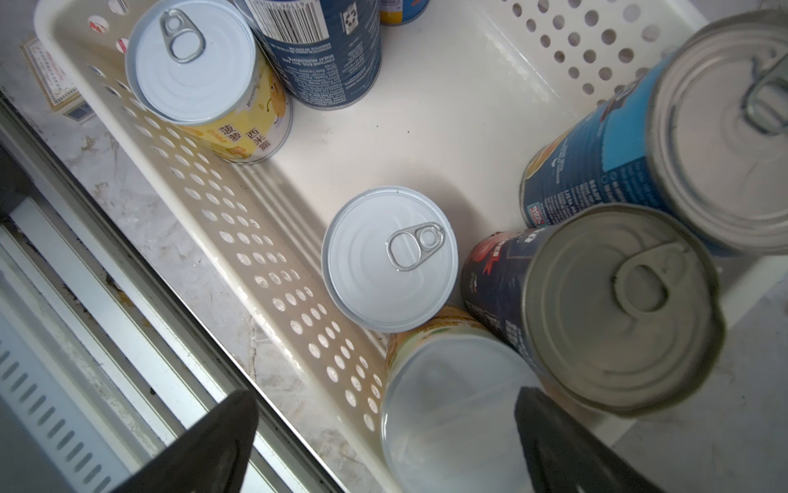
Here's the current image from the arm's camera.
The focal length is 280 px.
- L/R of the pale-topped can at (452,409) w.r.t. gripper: Right
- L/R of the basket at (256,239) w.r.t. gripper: Left
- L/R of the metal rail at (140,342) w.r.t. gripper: Left
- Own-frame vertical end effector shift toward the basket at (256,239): Up
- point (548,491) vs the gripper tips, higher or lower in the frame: Lower
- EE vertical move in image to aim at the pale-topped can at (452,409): Down
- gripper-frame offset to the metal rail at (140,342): 7.7 inches left, then 2.8 inches down, then 3.8 inches forward
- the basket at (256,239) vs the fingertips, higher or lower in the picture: Higher
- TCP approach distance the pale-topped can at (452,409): 0.6 inches
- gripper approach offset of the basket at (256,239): 3.9 inches
